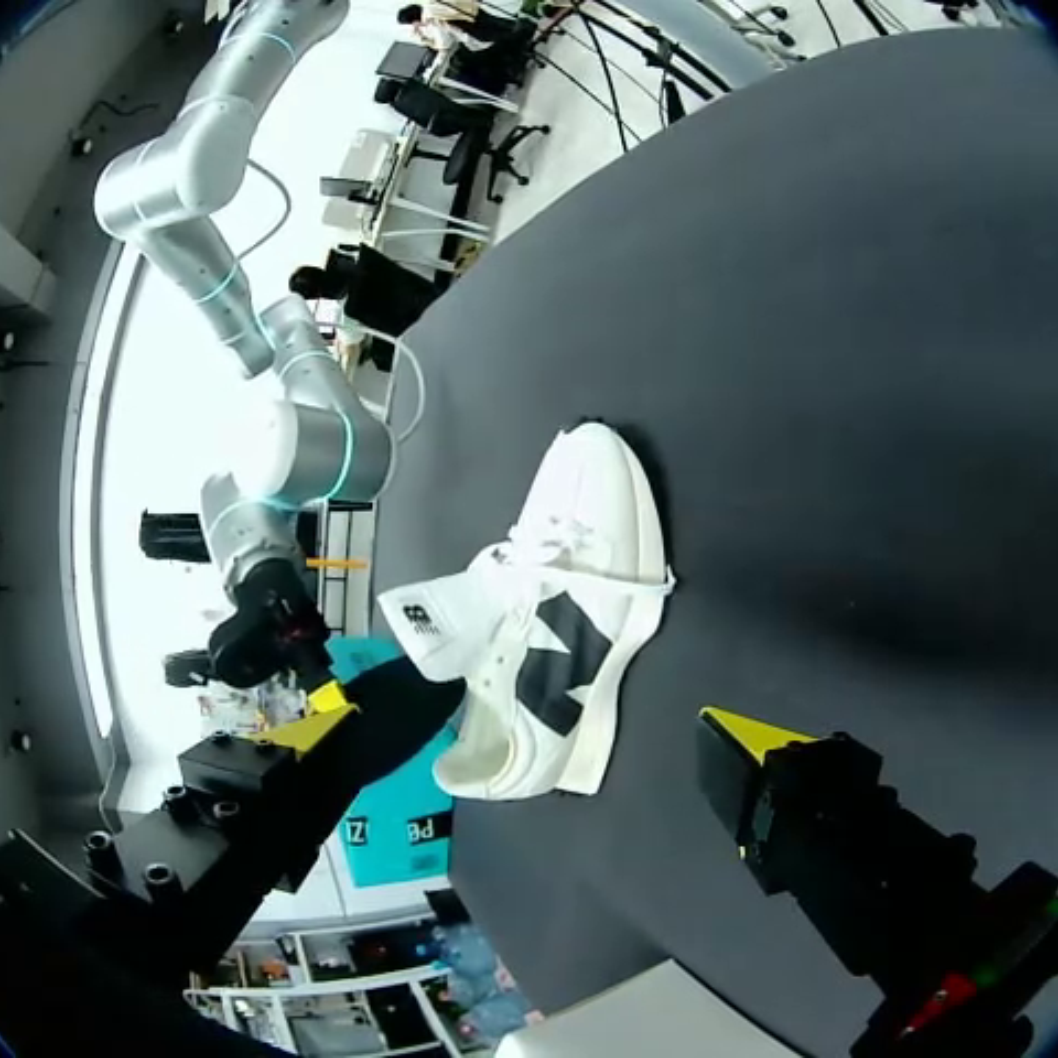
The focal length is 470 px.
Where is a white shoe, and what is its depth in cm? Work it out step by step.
Pixel: (543, 627)
Opposite edges: (415, 664), (673, 581)
Span in the image = √((673 - 415)² + (664 - 581)²) = 271 px
Real span ≈ 16.4 cm
Distance = focal length × real span / span in the image = 470 × 16.4 / 271 = 28.4 cm
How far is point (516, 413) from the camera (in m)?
0.489
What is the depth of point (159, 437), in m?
2.400
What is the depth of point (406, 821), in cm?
55.7
